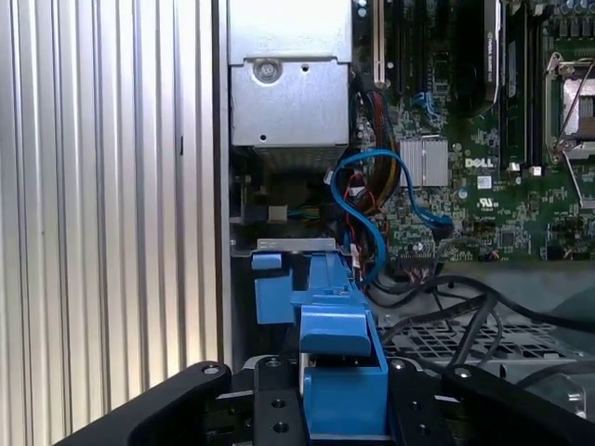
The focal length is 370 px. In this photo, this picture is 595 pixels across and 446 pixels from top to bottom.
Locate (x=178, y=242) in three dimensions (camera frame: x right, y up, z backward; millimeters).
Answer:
(-115, -15, -358)

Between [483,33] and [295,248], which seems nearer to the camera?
[295,248]

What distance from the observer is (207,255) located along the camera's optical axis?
1.172ft

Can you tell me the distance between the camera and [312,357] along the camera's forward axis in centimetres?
10.9

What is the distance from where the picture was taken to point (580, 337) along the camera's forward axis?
280mm

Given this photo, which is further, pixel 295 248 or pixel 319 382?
pixel 295 248

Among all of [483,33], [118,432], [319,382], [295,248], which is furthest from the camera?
[483,33]

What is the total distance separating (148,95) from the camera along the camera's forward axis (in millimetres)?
355

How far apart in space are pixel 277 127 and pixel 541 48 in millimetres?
292

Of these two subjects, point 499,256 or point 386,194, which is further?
point 499,256

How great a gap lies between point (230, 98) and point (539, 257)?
32.4cm

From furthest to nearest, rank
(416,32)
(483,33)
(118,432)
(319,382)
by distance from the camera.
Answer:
(416,32)
(483,33)
(319,382)
(118,432)

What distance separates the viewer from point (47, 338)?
14.15 inches

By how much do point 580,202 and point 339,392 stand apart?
0.32 metres

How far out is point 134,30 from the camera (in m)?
0.35

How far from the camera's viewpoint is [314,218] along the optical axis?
29.0cm

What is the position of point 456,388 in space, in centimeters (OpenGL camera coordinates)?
(4.4, -4.5, -10.1)

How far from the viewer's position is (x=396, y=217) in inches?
13.52

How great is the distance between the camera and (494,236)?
346 mm

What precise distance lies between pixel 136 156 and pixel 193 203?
0.238ft

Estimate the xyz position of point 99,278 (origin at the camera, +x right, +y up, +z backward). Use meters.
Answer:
(-0.194, -0.049, -0.358)

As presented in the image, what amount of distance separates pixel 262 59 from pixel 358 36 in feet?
0.59
